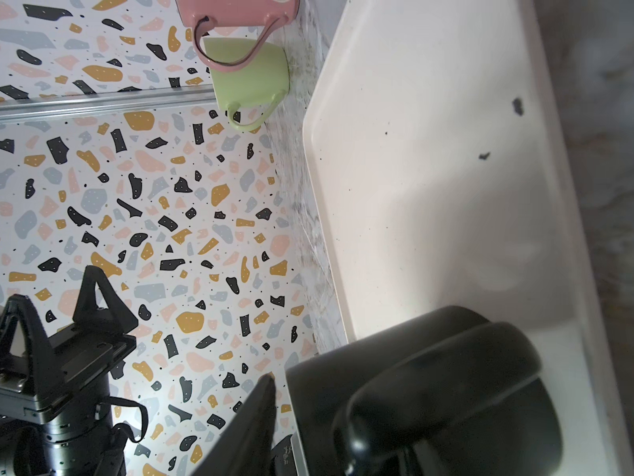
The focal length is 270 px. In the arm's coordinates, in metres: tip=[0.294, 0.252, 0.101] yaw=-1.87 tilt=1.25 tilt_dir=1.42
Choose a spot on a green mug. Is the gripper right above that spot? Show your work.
Green mug: pixel (251, 86)
Where the gripper would land: (507, 322)
Offset right in the image ≈ -0.374 m
Offset up in the image ≈ 0.045 m
Image right, in the arm's axes = (cos(yaw), sin(yaw)) = (cos(-1.87), sin(-1.87)) = (-0.295, -0.956)
Image up, in the arm's axes = (-sin(yaw), cos(yaw)) = (0.956, -0.295)
Move = offset right * image right + offset up * image up = -0.374 * (-0.295, -0.956) + 0.045 * (0.956, -0.295) = (0.153, 0.344) m
New position = tip + move = (0.294, 0.252) + (0.153, 0.344) = (0.447, 0.596) m
Length of the move = sqrt(0.153^2 + 0.344^2) = 0.376 m
Lined up (within 0.02 m)? 0.376 >= 0.02, so no
